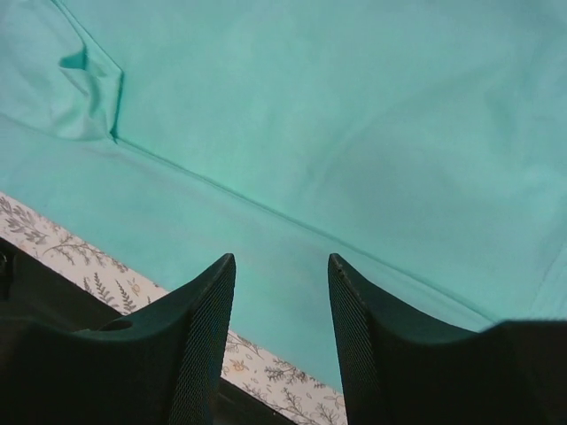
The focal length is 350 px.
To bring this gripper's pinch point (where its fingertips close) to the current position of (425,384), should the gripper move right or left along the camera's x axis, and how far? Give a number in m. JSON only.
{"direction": "right", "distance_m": 0.023}

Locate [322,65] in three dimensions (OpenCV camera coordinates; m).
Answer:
(0.027, -0.104, 0.241)

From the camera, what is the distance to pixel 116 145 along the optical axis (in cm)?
32.3

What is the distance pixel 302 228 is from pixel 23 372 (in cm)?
23.7

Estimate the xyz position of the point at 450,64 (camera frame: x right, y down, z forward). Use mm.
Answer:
(102, -93, 212)

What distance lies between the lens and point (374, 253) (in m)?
0.251

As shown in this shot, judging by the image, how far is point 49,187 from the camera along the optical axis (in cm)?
37.0

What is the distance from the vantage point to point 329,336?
0.276 metres

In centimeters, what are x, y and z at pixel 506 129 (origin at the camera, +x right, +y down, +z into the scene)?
(13.4, -5.2, 20.7)

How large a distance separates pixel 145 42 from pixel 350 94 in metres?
0.183

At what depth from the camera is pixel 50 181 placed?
0.368 metres

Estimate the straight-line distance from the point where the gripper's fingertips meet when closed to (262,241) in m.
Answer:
0.135

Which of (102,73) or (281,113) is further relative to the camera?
(102,73)

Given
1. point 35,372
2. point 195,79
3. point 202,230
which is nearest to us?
point 35,372

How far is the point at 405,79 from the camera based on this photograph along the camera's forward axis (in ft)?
0.730

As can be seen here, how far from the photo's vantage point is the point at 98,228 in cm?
35.2

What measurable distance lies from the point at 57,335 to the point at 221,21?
0.906ft

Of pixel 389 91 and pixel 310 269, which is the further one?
pixel 310 269

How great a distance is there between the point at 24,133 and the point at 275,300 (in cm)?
32.6

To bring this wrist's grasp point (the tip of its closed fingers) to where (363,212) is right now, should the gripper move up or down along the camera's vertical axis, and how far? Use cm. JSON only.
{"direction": "up", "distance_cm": 2.2}

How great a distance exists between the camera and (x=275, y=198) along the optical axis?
0.892 ft

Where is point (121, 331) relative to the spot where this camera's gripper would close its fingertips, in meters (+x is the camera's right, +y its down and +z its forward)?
(-0.030, 0.003, -0.082)

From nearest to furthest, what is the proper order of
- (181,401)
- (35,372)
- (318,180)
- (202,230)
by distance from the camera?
(35,372) → (181,401) → (318,180) → (202,230)

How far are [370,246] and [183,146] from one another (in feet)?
0.572

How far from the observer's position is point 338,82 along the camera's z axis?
0.239 m

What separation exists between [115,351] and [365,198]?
21.8cm
